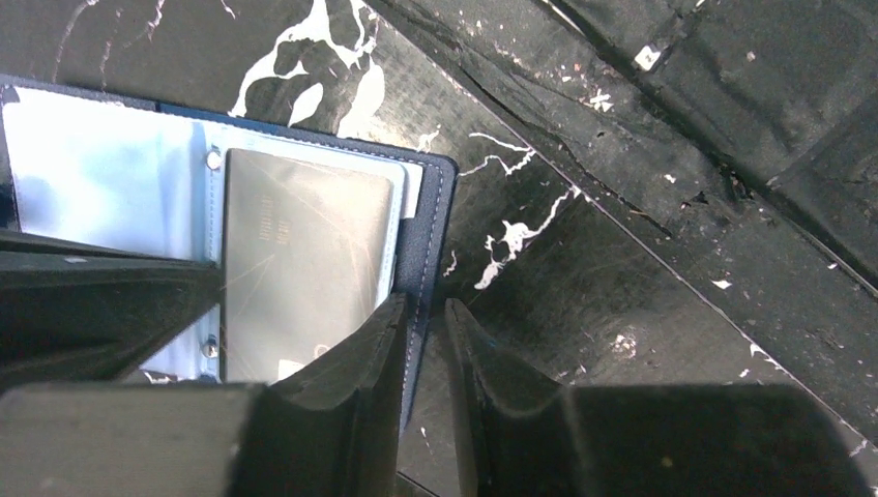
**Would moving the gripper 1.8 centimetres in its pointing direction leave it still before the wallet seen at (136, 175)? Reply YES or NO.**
YES

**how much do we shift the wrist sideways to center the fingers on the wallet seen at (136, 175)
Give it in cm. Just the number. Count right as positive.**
-9.6

